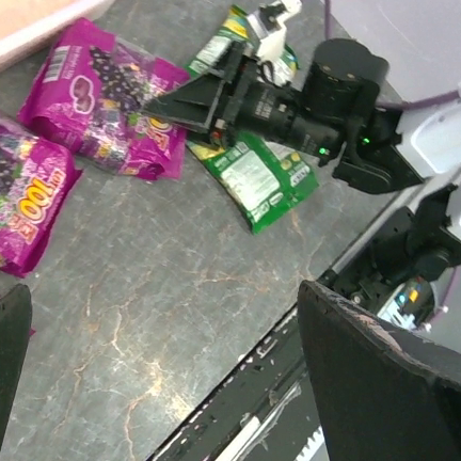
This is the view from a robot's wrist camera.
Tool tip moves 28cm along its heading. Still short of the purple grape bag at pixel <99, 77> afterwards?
Yep

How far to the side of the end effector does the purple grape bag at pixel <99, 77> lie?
Left by 2.7in

